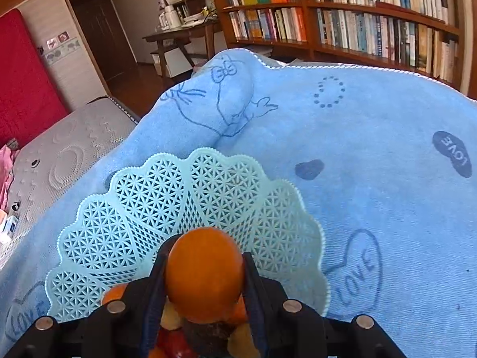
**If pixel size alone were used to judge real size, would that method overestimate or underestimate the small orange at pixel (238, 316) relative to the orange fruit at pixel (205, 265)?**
underestimate

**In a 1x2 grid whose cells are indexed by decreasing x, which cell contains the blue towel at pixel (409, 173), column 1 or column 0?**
column 0

